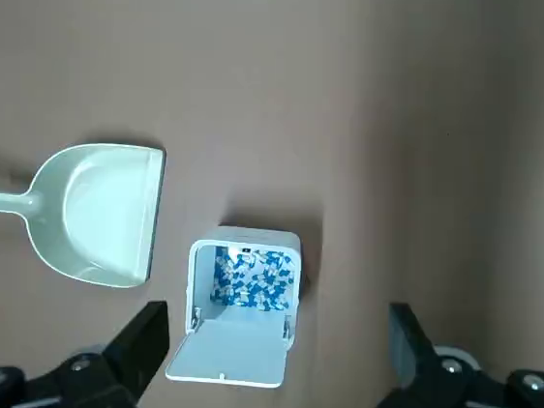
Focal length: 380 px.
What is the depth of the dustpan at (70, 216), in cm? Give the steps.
True size ~ 20.2 cm
Edges: (63, 274), (81, 145)
Apparent size = sqrt((81 - 63)**2 + (274 - 145)**2) = 130 px
Depth = focal length * true size / apparent size = 380 * 20.2 / 130 = 59.0 cm
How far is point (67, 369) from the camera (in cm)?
9.5
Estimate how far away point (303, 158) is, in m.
0.602
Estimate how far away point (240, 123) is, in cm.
59.8
